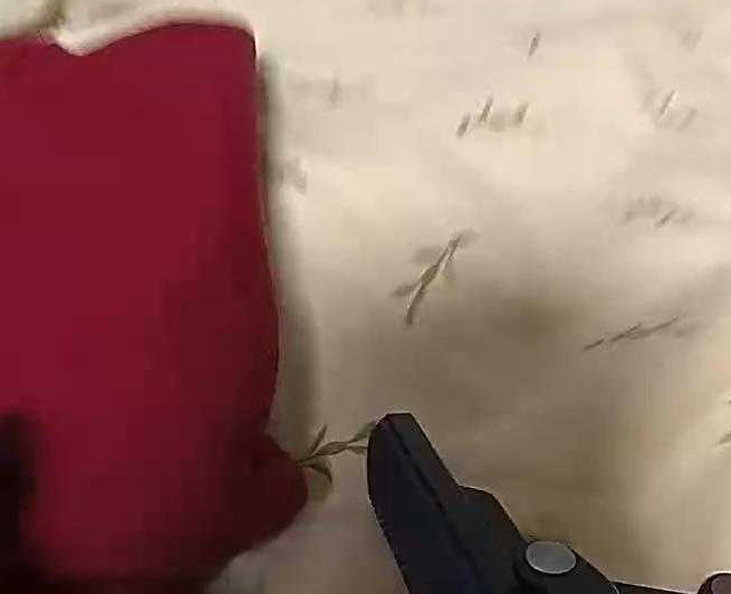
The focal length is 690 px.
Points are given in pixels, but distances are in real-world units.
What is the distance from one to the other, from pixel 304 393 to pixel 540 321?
0.06m

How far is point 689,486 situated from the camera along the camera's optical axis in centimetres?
13.0

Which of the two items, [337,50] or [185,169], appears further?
[337,50]

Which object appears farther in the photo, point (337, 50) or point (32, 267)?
point (337, 50)

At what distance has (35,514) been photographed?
0.360 ft

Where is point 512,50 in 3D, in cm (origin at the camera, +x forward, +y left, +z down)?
(20.9, -5.1, -7.6)

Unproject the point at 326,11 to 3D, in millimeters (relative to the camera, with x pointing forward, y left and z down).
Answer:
(230, 10, -101)

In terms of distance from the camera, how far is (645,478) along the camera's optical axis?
13.2 centimetres

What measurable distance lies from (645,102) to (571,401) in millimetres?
111

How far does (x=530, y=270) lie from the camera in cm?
16.3

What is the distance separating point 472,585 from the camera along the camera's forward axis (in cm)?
8.3

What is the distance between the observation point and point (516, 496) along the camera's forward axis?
0.13m

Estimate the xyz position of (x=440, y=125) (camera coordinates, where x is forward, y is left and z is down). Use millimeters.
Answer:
(186, -22, -46)

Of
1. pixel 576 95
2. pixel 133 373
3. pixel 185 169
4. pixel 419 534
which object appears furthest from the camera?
pixel 576 95

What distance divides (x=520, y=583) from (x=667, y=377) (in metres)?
0.08

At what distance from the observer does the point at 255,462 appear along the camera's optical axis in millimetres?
129

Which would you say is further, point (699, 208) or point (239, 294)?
point (699, 208)

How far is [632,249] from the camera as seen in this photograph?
16.5 cm

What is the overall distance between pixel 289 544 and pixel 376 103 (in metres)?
0.13

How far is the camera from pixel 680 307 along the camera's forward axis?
15.2 cm

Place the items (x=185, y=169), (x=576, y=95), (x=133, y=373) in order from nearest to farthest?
(x=133, y=373), (x=185, y=169), (x=576, y=95)

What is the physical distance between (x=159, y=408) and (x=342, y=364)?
0.04 m

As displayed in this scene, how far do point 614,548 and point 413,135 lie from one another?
0.12 m
